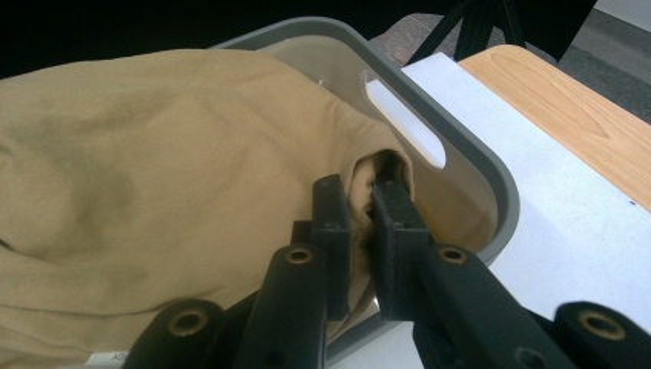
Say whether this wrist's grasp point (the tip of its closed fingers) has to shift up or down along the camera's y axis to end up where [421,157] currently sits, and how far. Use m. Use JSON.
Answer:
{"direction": "up", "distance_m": 0.024}

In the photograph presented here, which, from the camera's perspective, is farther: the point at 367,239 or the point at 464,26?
the point at 464,26

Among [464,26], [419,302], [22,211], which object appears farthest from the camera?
[464,26]

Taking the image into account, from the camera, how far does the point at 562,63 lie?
1.248 metres

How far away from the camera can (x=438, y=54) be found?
32.4 cm

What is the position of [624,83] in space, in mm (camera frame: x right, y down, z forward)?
(1058, -358, 1168)

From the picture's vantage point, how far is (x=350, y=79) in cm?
23.1

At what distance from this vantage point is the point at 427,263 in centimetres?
6.9

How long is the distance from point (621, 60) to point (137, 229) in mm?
1675

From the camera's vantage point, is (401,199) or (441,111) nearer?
(401,199)

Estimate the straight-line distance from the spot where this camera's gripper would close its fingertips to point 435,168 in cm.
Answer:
9.2

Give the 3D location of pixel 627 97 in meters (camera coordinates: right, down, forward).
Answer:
(1.037, -0.299, 1.133)

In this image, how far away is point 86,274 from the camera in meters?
0.126

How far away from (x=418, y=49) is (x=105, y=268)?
129.8 centimetres

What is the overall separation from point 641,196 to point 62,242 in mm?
356

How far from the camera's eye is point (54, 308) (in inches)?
4.59

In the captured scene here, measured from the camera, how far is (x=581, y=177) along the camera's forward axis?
0.233 metres

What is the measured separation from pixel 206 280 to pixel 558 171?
24.4cm

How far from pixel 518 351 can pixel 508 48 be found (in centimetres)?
39.2

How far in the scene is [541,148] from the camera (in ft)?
0.821

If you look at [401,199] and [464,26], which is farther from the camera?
[464,26]

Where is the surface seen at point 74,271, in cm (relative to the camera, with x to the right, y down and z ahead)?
(-9.5, 3.3, 12.6)

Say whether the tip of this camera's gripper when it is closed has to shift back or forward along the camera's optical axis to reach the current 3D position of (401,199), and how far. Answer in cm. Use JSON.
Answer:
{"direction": "back", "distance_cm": 2.2}

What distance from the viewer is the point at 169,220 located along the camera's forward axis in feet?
0.475

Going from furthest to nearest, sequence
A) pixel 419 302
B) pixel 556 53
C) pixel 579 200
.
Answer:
1. pixel 556 53
2. pixel 579 200
3. pixel 419 302

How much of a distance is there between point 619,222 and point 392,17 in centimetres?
117.3

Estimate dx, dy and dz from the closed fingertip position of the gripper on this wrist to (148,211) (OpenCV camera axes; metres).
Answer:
(-0.086, 0.003, 0.033)
